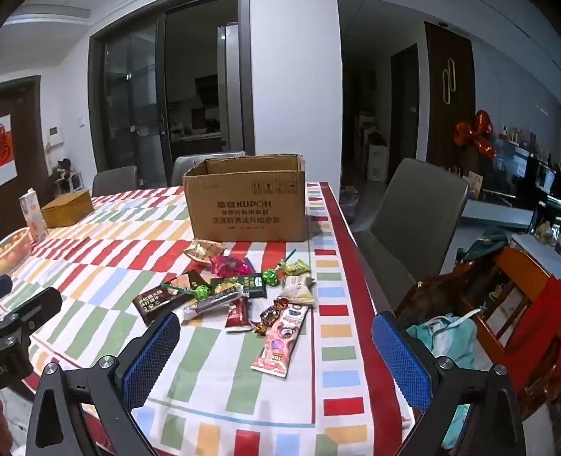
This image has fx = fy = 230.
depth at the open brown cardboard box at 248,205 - 0.43 m
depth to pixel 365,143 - 3.51 m
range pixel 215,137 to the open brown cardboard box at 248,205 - 3.41 m
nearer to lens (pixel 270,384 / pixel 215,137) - pixel 270,384
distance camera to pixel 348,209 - 2.11 m
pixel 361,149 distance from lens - 3.69 m
